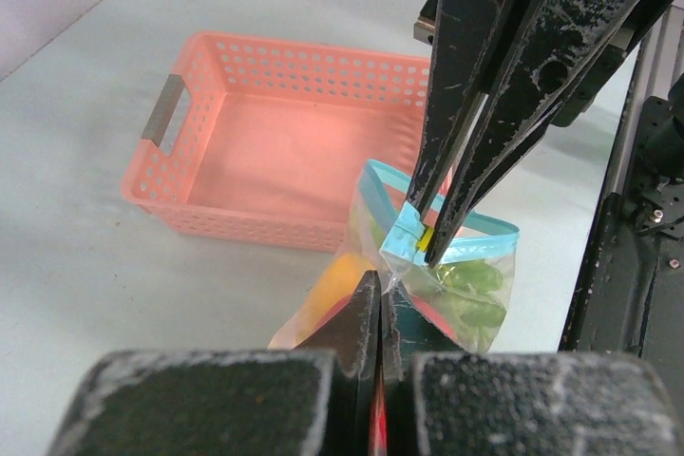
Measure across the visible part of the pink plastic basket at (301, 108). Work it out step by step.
True size ≈ 21.3 cm
Edges: (261, 242), (286, 42)
Size in pixels = √((286 − 261)² + (242 − 42)²) = 202 px
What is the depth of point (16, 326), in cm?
37.1
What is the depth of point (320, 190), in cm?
44.7
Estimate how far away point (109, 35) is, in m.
0.532
